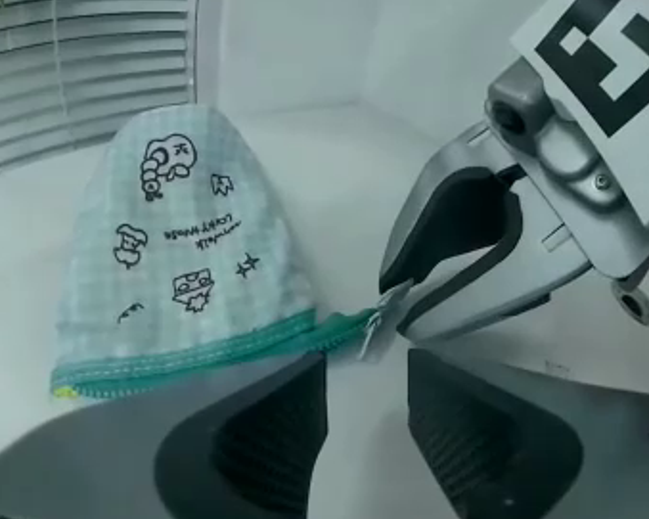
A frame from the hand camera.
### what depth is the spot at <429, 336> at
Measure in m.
0.138 metres

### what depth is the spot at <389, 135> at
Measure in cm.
39.9 centimetres

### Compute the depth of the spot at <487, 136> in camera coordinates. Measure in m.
0.123 metres

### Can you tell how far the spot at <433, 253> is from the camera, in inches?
6.3 inches

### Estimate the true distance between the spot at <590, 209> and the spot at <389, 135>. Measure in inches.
14.4 inches

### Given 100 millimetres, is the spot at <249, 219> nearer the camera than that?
no

